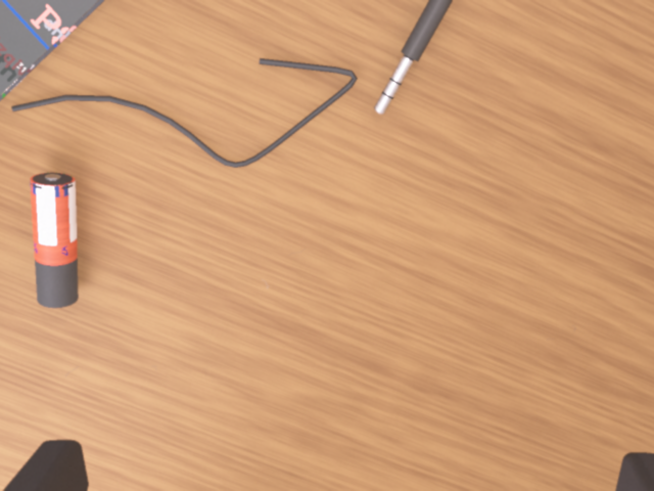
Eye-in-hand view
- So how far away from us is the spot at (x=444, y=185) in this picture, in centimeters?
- 34.0 cm
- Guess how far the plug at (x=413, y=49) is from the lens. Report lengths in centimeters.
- 30.5 cm
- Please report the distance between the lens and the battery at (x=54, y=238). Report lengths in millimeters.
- 343 mm
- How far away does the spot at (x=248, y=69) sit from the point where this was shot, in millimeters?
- 323 mm
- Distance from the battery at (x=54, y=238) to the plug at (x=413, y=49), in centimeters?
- 20.3 cm
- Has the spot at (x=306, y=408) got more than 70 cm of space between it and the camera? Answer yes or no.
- No
